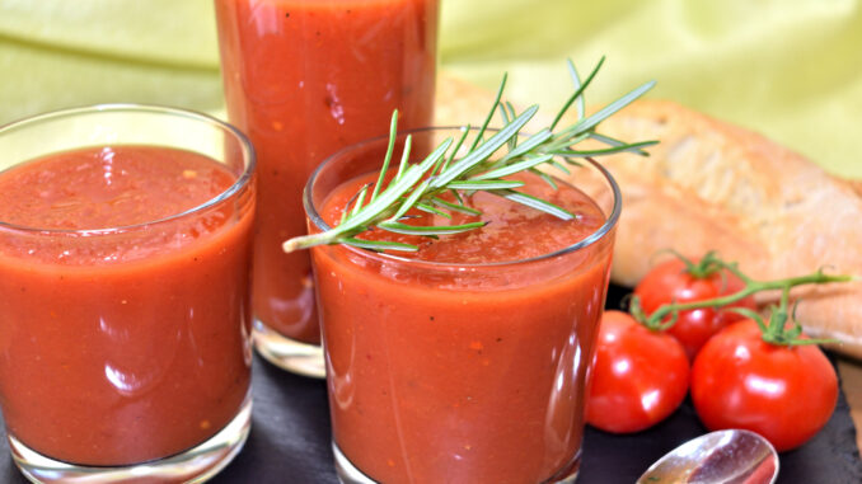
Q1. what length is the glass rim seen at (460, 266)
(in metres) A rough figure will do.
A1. Around 0.07 metres long.

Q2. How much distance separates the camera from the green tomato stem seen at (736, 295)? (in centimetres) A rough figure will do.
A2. Around 45 centimetres.

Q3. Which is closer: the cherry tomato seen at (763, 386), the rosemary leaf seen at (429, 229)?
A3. The nearer one is the rosemary leaf.

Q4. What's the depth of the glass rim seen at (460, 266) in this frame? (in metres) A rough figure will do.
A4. Maybe 0.36 metres.

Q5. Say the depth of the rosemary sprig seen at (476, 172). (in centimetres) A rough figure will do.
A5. That's 39 centimetres.

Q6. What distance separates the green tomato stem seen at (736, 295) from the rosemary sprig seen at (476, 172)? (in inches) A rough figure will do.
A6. Somewhere around 4 inches.

